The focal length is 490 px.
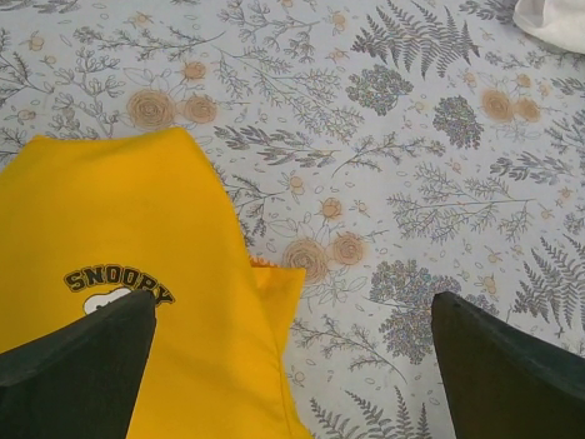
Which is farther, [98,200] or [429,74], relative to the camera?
[429,74]

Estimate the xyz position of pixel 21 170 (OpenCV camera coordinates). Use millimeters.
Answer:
(-170, -31, 309)

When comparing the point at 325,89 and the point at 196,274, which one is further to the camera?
the point at 325,89

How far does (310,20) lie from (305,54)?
43 mm

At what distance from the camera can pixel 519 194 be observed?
19.34 inches

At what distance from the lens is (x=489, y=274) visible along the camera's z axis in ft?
1.475

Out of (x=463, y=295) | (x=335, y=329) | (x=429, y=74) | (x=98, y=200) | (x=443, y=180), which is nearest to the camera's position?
(x=98, y=200)

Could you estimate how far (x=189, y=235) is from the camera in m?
0.315

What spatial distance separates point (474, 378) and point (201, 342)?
21.0 cm

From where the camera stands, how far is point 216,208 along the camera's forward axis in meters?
0.332

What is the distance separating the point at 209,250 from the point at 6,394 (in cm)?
24.1

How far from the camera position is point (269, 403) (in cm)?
29.0

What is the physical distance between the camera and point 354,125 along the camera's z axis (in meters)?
0.466

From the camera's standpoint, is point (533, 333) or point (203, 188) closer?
point (203, 188)

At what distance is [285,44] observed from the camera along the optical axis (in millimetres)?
477

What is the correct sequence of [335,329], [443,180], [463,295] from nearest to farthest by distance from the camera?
[335,329], [463,295], [443,180]

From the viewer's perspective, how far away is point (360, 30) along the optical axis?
50.9 centimetres

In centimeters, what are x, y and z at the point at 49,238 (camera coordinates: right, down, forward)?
(-14.5, 1.1, 29.1)

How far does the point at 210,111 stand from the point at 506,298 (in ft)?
1.049

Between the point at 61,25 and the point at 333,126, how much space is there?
251 millimetres

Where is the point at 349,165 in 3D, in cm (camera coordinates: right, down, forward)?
(5.2, -4.9, 44.9)

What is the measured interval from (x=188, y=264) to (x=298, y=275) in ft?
0.327

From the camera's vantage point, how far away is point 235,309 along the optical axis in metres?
0.307
